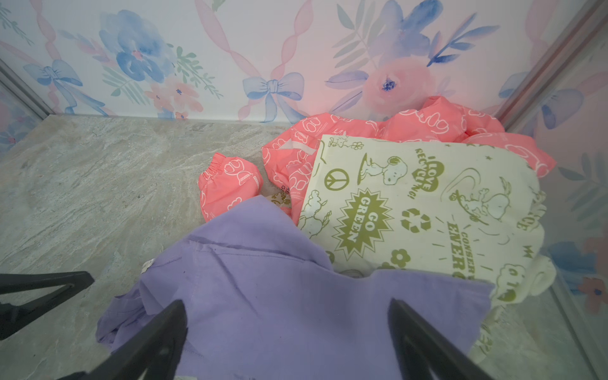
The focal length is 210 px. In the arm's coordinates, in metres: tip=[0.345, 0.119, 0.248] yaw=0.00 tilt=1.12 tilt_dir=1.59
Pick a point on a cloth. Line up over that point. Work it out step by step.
Cloth: pixel (279, 279)
Going straight down, the gripper lands at: (294, 339)
Error right in the image ≈ -0.013 m
Error up in the image ≈ 0.045 m
Image right, in the arm's axes = (cos(yaw), sin(yaw)) = (cos(0.00), sin(0.00)) = (1.000, 0.000)
Image up, in the arm's axes = (-sin(yaw), cos(yaw)) = (0.000, 1.000)
Move = error right * image right + error up * image up = -0.013 * (1.000, 0.000) + 0.045 * (0.000, 1.000) = (-0.013, 0.045) m
New position = tip + move = (0.345, 0.119) + (-0.013, 0.045) = (0.332, 0.164) m
Length of the move = sqrt((-0.013)^2 + 0.045^2) = 0.047 m
Lined up already (within 0.02 m)? 0.047 >= 0.02, so no
